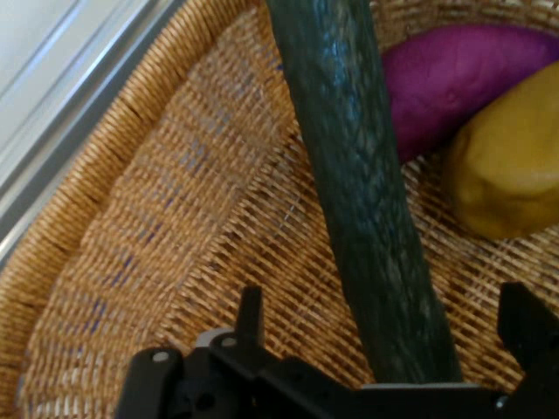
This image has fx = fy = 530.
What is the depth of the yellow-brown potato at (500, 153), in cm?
22.1
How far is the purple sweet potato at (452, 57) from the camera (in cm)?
24.1
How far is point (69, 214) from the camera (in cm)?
22.8
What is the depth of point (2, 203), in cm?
34.3
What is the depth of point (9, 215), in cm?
34.9
